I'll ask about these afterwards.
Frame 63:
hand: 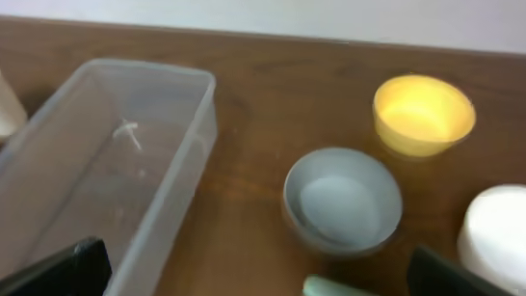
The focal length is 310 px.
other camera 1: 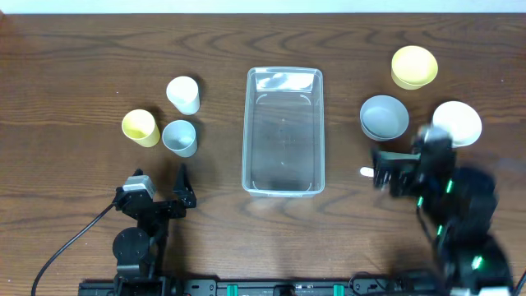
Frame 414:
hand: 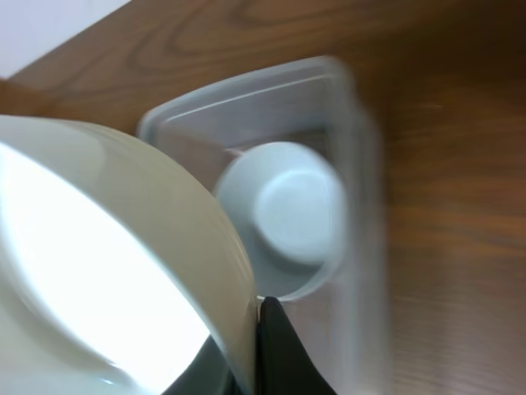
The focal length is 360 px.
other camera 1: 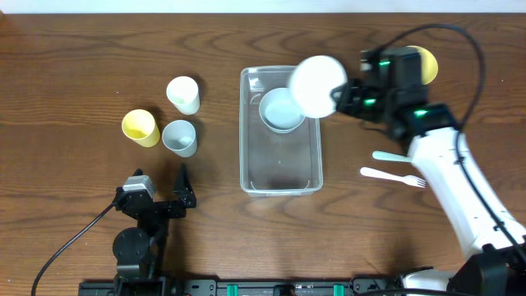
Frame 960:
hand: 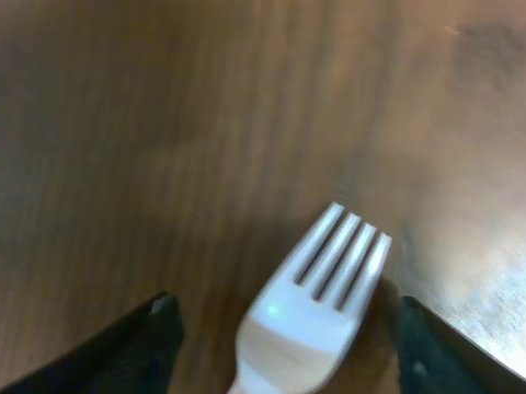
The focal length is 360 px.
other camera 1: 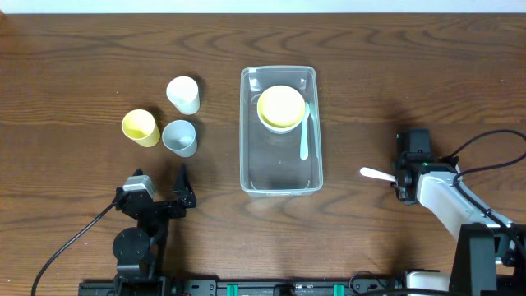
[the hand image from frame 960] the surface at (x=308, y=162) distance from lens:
10.0cm
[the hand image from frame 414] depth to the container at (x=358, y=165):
28.7cm
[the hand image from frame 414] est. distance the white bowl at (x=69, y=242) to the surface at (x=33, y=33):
64.0cm
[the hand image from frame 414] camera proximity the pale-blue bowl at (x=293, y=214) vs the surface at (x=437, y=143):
The surface at (x=437, y=143)
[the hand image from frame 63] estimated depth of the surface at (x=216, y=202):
37.5cm
